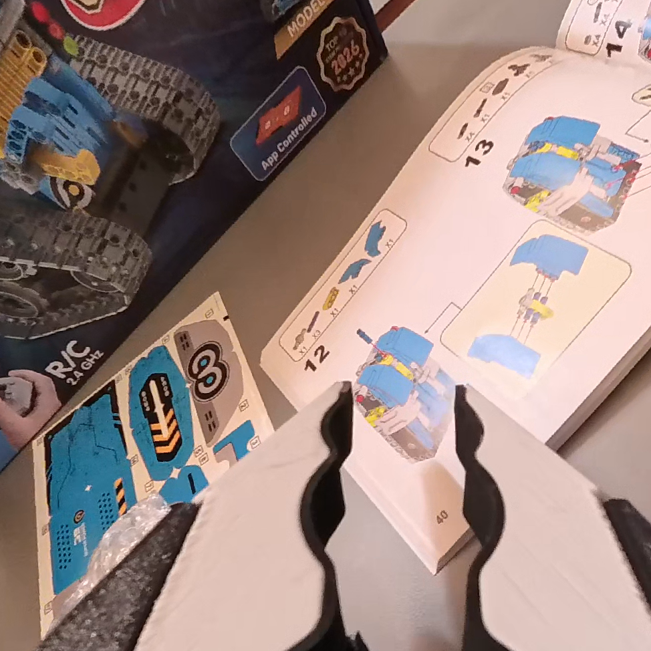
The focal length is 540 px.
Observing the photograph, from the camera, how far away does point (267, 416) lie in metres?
0.224

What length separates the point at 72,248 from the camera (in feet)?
0.912

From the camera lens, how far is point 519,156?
19.9cm

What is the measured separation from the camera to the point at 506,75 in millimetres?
225

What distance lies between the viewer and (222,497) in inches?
3.70

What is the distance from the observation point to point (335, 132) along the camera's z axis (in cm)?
30.9

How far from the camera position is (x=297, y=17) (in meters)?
0.286

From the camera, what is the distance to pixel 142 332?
307mm

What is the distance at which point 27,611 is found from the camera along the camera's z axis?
0.237 m
